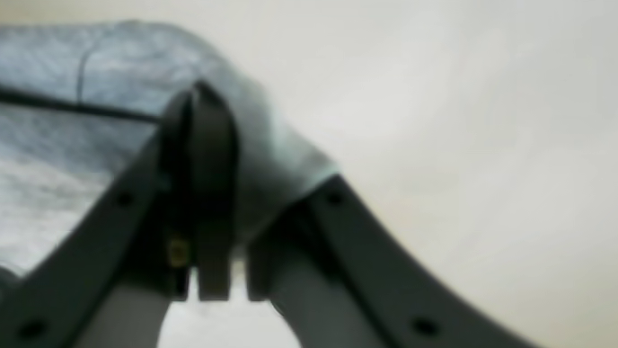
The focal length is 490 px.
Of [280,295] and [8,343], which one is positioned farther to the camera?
[280,295]

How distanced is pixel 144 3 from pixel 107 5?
51mm

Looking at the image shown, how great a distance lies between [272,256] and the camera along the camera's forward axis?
10.2cm

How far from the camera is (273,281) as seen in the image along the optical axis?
0.10 meters

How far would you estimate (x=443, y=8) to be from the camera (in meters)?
0.48

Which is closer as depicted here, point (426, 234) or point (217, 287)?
point (217, 287)

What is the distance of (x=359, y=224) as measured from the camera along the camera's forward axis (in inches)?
3.25

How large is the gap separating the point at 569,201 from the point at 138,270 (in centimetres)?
63.1

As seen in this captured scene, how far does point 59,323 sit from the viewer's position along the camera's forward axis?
0.182 feet

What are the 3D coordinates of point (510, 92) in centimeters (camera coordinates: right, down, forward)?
(20.0, -8.4, 53.5)

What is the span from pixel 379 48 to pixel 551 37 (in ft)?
0.50

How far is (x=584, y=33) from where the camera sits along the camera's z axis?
476mm

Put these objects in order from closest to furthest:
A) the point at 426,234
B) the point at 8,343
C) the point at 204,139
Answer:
the point at 8,343
the point at 204,139
the point at 426,234

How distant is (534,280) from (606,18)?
0.39 metres

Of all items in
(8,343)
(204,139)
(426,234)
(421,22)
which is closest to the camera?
(8,343)

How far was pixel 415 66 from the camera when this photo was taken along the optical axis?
534 mm

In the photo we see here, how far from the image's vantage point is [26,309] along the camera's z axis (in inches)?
2.24

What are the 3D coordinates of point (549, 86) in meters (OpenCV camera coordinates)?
(0.230, -0.086, 0.521)

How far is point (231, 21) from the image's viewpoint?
1.754 ft

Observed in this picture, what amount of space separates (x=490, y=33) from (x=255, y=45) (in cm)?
23.7

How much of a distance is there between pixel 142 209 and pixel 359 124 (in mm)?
534

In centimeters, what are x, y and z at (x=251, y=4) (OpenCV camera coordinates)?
(-6.2, -18.0, 51.6)
